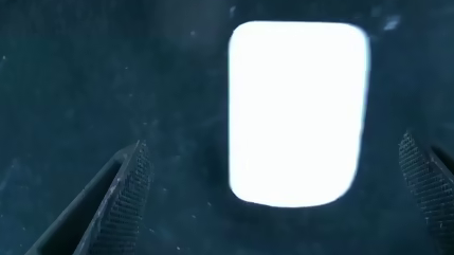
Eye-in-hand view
The estimated width of the white soap bar seen at x=297, y=60 is 6.1 cm.
The z-distance from the camera to the white soap bar seen at x=297, y=60 is 14.5 cm.
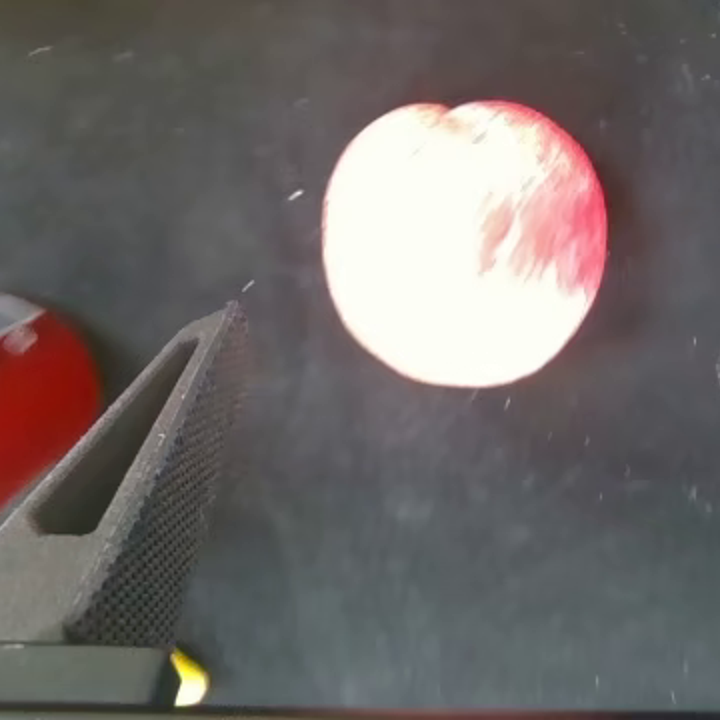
The estimated width of the fruit seen at x=465, y=199 is 6.3 cm.
The z-distance from the camera to the fruit seen at x=465, y=199 is 12.9 cm.
